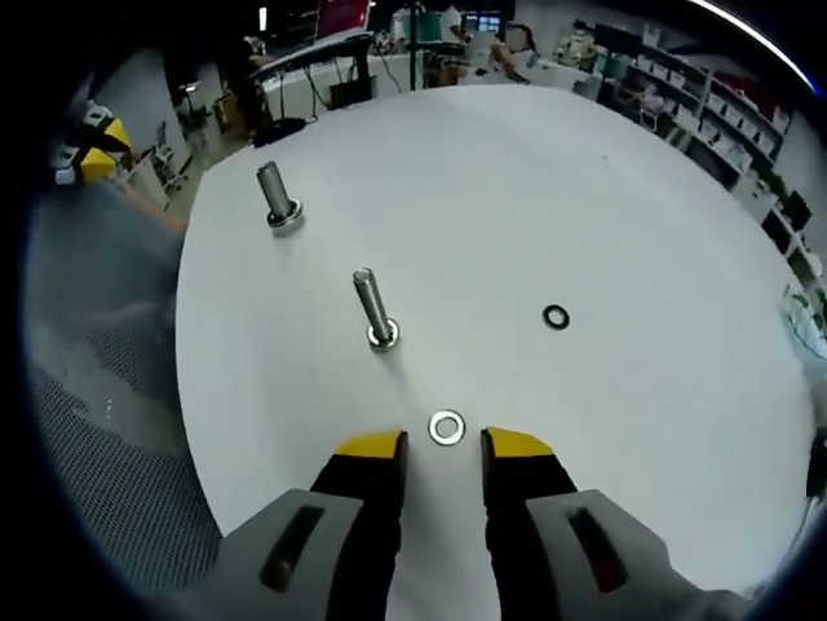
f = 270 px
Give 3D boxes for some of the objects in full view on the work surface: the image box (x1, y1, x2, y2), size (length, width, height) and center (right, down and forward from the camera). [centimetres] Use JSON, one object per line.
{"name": "silver metal bolt", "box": [353, 268, 399, 351], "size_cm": [1.8, 1.1, 6.2], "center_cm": [-1.8, 0.3, 14.2]}

